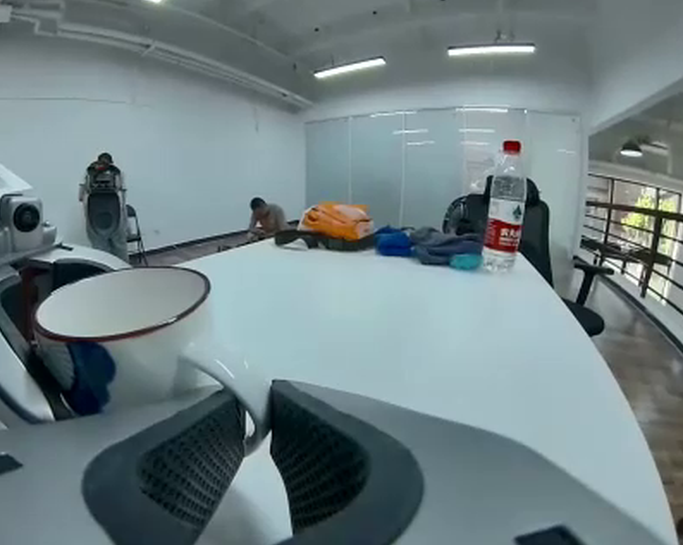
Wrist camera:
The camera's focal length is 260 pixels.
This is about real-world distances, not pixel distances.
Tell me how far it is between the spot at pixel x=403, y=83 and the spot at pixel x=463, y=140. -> Best guess: 155.7 centimetres.
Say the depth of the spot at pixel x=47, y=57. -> Around 112.0 centimetres.
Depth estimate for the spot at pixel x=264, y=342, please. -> Estimated at 24.7 centimetres.
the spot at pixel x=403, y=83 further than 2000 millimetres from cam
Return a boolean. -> True
